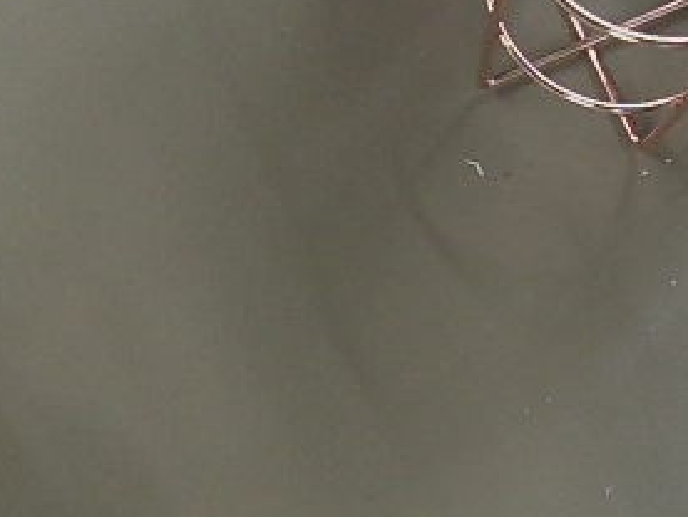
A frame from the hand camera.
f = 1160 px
The depth of pixel <396, 369> is 39 cm.
From where the picture was taken, pixel <334, 115> is about 41 cm away.
The distance from the camera to pixel <373, 339> comes out to 40 cm.
The z-distance from the camera to pixel <592, 147> is 41 cm.
Pixel <33, 120> is at a depth of 41 cm.
By my estimate, pixel <515, 125> is 41 cm from the camera.
